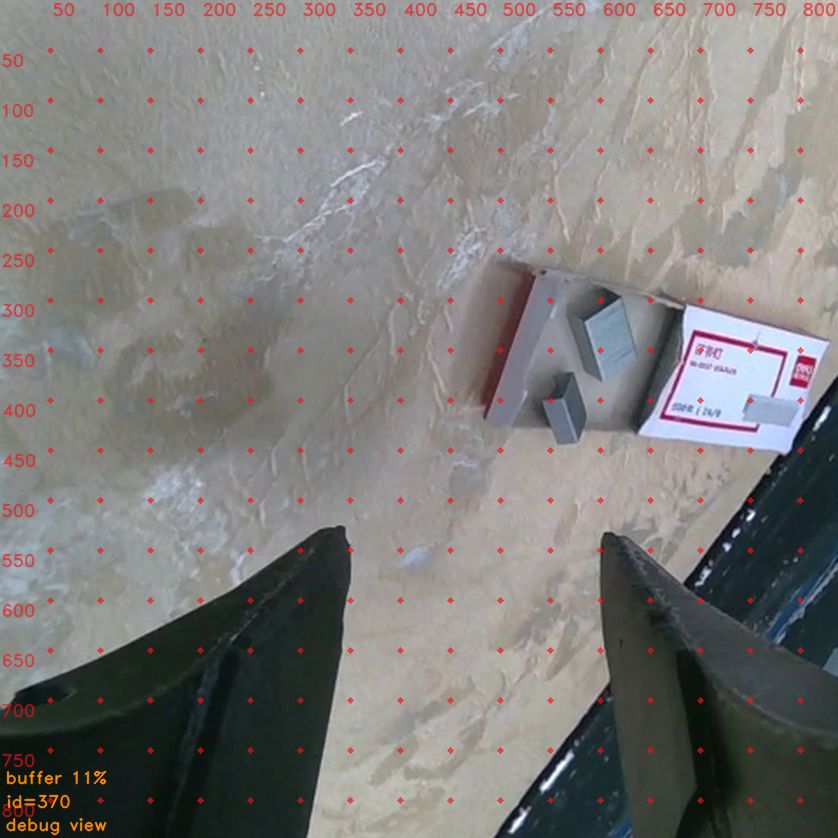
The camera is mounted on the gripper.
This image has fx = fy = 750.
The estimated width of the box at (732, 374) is 3.8 centimeters.
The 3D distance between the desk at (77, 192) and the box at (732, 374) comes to 16.8 centimeters.
